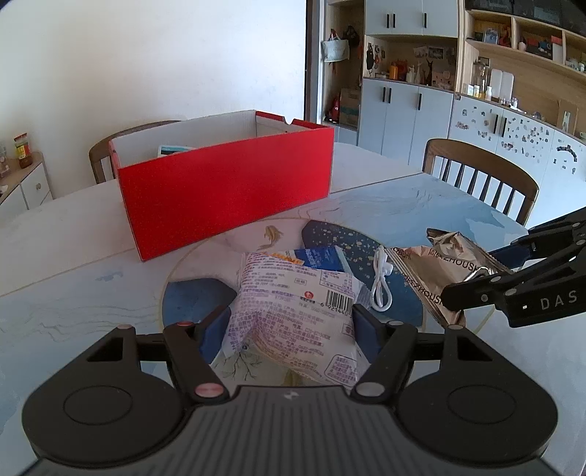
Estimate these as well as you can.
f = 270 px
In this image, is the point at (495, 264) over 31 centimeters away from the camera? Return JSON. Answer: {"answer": false}
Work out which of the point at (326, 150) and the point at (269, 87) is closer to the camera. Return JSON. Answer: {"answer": "point at (326, 150)"}
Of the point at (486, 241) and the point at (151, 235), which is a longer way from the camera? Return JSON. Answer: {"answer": "point at (486, 241)"}
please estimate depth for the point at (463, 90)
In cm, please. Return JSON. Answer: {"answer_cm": 153.2}
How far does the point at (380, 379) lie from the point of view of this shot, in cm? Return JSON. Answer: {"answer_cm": 6.2}
